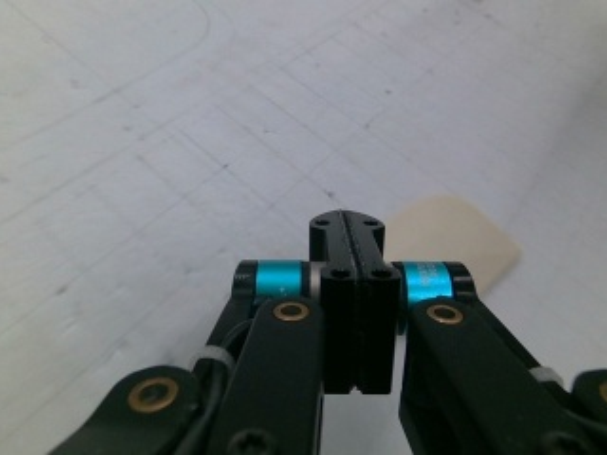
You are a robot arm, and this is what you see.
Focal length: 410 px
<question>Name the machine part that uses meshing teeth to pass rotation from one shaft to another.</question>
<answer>A gear</answer>
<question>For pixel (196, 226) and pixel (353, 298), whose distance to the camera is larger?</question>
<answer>pixel (196, 226)</answer>
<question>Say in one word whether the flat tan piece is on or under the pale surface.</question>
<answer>On</answer>
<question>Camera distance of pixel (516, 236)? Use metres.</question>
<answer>0.16 metres</answer>
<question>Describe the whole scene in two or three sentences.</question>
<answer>A black gripper with shiny blue cylindrical parts reaches over a pale, marked surface, with its jaws closed together. A flat tan piece with a rounded corner lies on the surface, partly hidden behind the gripper. The rest of the surface is mostly bare, with faint lines and small specks.</answer>
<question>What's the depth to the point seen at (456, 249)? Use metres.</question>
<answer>0.15 metres</answer>
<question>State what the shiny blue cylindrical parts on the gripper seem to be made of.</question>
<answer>They seem to be made of metal with a blue finish.</answer>
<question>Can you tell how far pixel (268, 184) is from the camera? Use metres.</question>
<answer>0.15 metres</answer>
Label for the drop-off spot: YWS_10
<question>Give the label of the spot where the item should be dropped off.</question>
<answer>YWS_10</answer>
